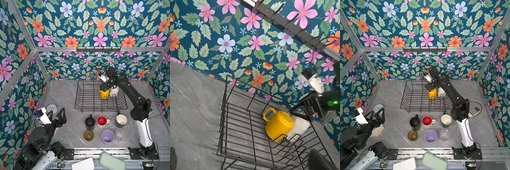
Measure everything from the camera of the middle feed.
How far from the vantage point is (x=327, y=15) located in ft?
2.117

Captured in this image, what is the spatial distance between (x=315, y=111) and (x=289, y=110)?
3.12 inches

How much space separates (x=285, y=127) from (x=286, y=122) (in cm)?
1.8

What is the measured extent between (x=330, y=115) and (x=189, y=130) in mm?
937

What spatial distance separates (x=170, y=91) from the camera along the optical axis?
490mm

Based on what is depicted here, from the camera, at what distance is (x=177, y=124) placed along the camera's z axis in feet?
1.377

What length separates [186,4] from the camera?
1.754 feet

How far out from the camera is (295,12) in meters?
0.619

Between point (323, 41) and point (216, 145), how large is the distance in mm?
673

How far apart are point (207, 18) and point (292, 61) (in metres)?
0.486

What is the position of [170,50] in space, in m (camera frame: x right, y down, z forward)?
(-0.419, -0.158, 0.623)

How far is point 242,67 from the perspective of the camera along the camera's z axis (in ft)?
2.422

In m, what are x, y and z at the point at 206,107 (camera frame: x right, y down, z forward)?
(-0.201, 0.083, 0.534)

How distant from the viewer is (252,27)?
0.631m

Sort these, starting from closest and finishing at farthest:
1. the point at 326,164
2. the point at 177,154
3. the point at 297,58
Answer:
the point at 326,164, the point at 177,154, the point at 297,58

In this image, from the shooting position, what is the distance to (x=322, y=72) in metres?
0.831

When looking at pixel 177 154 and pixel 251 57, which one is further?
pixel 251 57

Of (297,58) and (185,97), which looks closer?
(185,97)

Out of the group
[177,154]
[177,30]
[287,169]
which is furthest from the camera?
[177,30]

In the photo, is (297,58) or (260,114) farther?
(297,58)

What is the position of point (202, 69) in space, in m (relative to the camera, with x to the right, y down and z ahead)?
(-0.286, -0.079, 0.701)

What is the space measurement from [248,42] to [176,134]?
1.573ft

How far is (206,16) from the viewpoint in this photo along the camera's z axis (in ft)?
1.873
